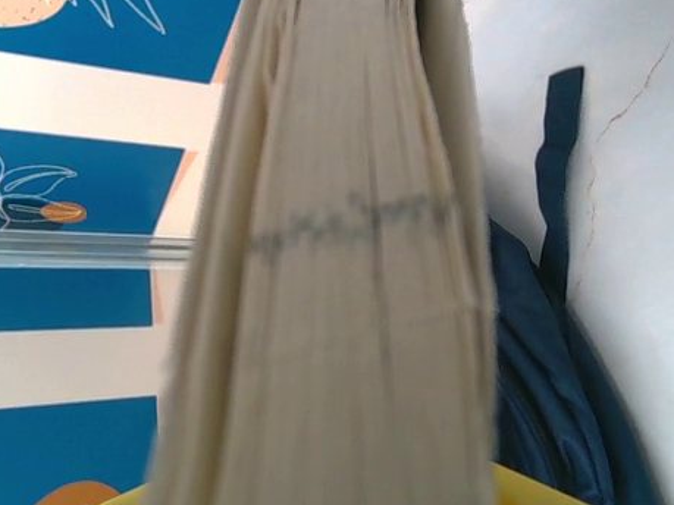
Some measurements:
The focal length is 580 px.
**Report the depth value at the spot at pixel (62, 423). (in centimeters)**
78.7 cm.

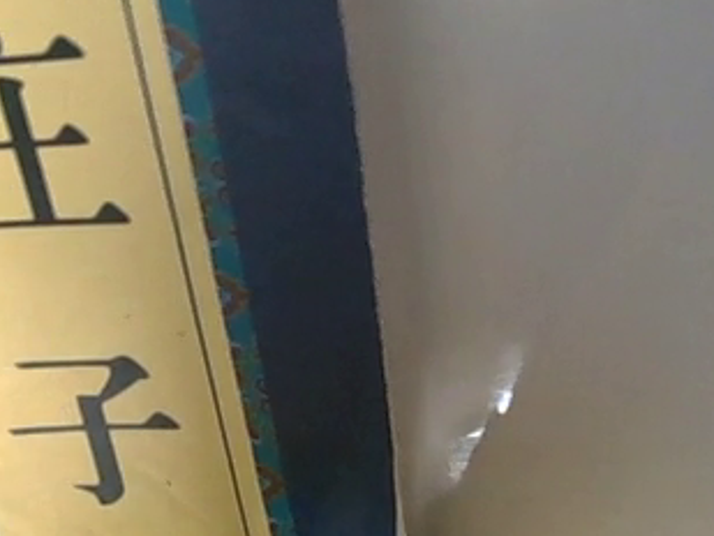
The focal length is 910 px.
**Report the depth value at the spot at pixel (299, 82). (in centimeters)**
6.6 cm.

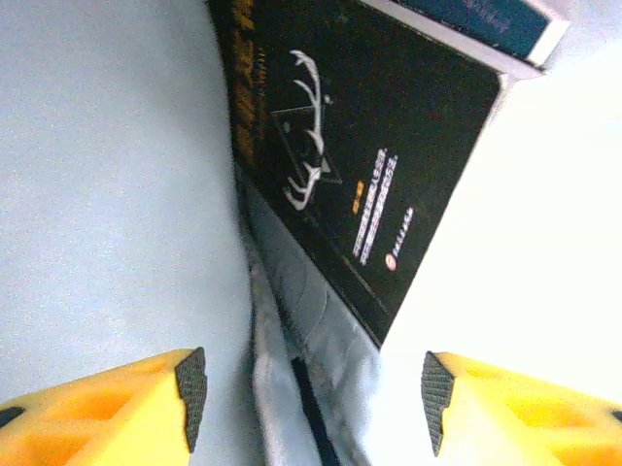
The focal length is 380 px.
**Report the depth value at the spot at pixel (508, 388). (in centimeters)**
7.1 cm.

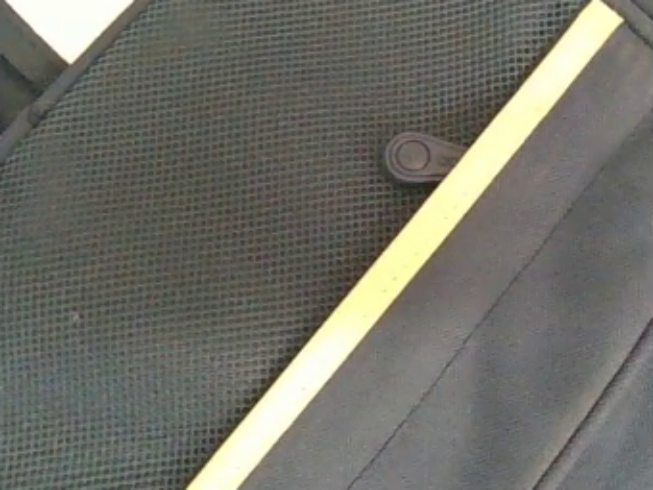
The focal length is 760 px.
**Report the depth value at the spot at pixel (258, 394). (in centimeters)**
18.2 cm.

